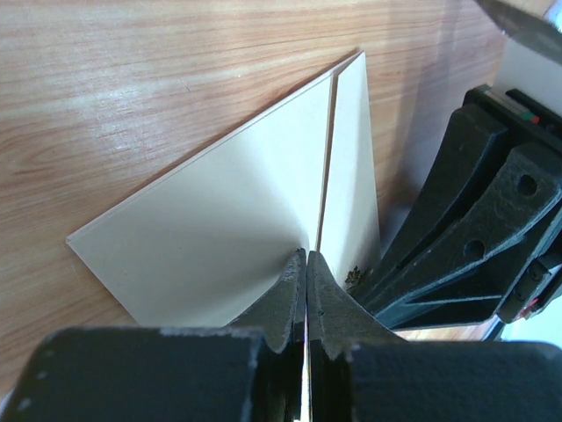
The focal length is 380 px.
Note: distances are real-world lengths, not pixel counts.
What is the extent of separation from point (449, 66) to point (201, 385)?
0.198 meters

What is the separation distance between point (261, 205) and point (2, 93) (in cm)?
7.3

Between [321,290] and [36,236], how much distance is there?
6.7 centimetres

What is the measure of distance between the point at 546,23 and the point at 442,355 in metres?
0.114

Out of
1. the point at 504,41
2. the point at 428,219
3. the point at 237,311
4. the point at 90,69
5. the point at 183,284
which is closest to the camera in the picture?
the point at 90,69

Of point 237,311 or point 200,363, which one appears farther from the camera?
point 237,311

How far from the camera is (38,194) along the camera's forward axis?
8.4cm

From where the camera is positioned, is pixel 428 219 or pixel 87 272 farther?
pixel 428 219

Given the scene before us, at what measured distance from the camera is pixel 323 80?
0.128 meters

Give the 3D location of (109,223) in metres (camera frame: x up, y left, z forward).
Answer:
(-0.003, 0.042, 0.096)

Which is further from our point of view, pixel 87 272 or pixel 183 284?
pixel 183 284

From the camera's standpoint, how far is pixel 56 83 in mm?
78

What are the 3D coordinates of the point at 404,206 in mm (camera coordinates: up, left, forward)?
(3, -68, 206)

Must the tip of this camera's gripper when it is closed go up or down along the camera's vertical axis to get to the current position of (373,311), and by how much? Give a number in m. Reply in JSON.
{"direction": "down", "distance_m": 0.027}

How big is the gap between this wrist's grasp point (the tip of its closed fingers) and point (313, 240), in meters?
0.010

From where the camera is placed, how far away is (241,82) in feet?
0.352

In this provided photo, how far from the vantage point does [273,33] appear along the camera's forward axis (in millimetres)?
108

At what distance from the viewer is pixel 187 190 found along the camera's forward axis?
0.107m

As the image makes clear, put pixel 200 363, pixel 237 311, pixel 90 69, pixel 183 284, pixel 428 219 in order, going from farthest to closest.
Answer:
1. pixel 428 219
2. pixel 237 311
3. pixel 183 284
4. pixel 90 69
5. pixel 200 363

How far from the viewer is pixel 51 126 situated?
8.1cm

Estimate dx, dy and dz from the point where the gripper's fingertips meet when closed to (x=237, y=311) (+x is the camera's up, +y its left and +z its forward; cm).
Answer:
(-1.8, 2.6, -1.0)

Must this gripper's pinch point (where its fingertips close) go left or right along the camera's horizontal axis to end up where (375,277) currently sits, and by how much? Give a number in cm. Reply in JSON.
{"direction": "right", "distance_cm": 3.5}

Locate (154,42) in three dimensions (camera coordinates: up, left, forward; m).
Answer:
(0.038, 0.028, 0.088)

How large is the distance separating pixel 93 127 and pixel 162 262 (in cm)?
4.1

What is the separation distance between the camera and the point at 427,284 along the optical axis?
15.7cm

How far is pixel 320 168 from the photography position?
143 millimetres
